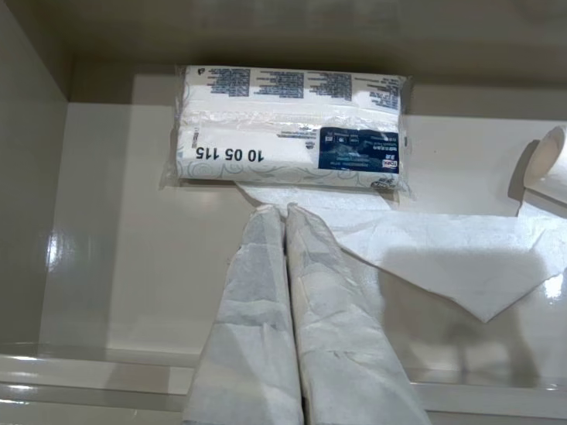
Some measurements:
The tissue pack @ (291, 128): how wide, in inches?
3.9 inches
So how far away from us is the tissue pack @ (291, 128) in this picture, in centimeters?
42.5 centimeters
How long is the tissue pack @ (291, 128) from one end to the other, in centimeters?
19.4 centimeters
